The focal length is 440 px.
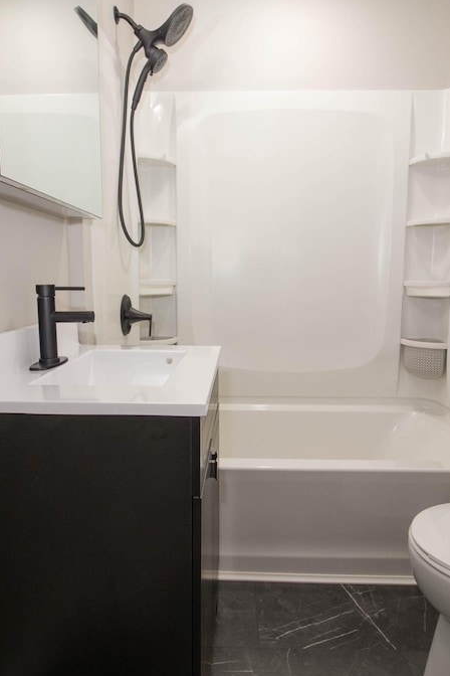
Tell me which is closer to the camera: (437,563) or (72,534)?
(72,534)

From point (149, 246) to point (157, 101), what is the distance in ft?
2.43

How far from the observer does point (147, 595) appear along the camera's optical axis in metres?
0.91

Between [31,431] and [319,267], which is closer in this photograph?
[31,431]

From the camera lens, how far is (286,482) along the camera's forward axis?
164cm

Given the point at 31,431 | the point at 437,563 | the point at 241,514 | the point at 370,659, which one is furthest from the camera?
the point at 241,514

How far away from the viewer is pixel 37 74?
106 cm

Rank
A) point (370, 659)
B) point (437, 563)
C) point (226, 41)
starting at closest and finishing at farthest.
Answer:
point (437, 563) → point (370, 659) → point (226, 41)

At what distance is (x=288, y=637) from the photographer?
1.47m

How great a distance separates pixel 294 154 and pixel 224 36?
684mm

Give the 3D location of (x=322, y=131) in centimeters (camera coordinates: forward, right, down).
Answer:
(222, 50, -106)

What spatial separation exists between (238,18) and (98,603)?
2500mm

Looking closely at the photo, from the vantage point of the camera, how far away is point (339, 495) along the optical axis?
1.64m

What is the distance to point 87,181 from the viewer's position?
4.68 feet

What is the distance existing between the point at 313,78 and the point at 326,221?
0.72m

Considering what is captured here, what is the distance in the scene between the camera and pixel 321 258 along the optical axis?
2312 mm

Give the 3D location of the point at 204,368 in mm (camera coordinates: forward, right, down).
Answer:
(1171, -55, 79)

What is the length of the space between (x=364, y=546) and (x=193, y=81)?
89.9 inches

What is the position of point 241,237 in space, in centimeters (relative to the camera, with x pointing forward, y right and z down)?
(231, 9, -53)

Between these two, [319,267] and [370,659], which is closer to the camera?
[370,659]

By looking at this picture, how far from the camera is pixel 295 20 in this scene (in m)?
2.16

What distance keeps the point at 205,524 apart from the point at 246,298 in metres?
1.52

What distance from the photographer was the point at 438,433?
2.10 metres
